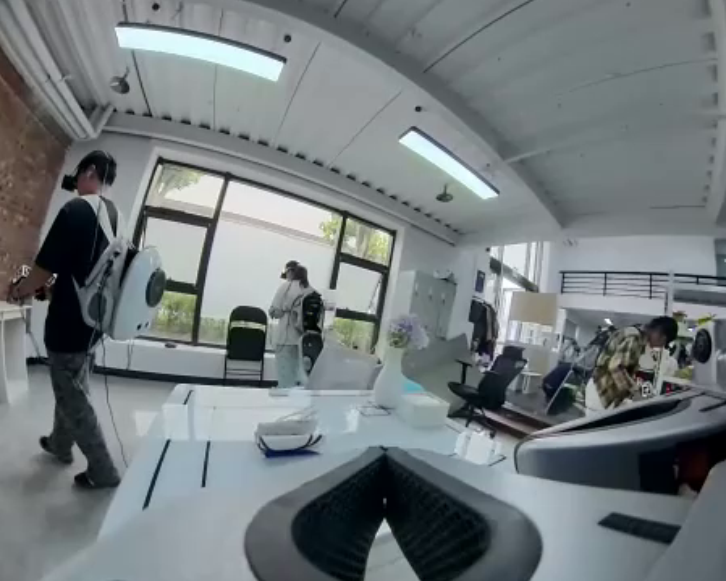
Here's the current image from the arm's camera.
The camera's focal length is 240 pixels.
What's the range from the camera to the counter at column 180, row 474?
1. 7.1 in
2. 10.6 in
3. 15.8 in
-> 2.
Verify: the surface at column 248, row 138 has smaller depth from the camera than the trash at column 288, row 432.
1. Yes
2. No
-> 2.
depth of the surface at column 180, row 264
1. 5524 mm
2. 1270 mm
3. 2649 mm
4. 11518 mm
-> 3.
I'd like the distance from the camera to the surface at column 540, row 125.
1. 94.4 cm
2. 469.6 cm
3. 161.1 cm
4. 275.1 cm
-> 3.
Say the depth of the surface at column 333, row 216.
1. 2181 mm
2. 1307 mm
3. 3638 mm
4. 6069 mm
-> 3.
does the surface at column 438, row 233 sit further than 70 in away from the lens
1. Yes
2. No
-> 1.
